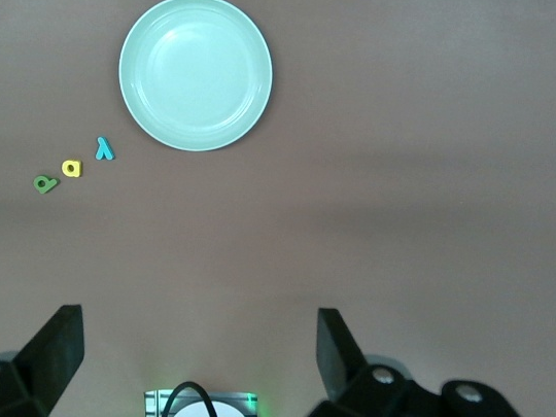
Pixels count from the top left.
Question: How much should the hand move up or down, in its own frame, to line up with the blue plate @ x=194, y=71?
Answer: Shift 5.9 inches up.

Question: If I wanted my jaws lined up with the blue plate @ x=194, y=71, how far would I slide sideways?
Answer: That's 1.3 inches to the left.

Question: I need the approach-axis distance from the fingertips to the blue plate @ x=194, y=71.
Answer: Roughly 15.3 inches.

